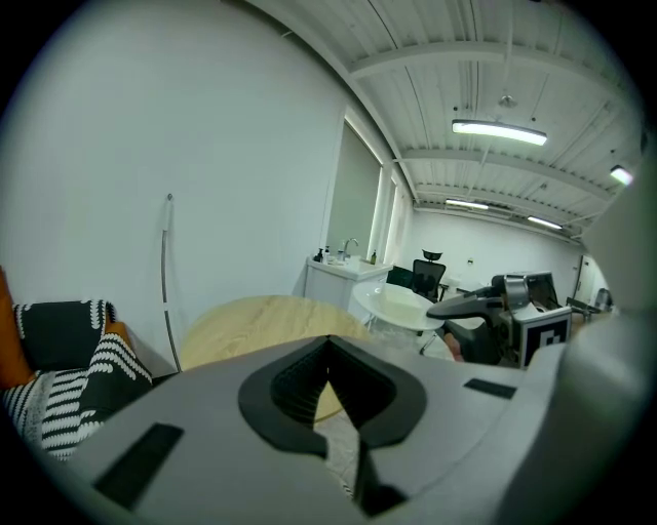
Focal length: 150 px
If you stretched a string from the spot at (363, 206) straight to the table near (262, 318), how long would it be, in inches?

Around 87.2 inches.

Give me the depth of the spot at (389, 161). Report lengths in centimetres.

Somewhere near 243.8 centimetres.

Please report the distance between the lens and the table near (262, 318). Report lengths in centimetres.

About 51.7 centimetres.

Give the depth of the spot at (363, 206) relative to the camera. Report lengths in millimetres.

The depth is 2288 millimetres.

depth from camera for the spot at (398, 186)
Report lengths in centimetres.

Maybe 326.3 centimetres.

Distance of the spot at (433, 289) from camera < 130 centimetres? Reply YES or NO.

NO

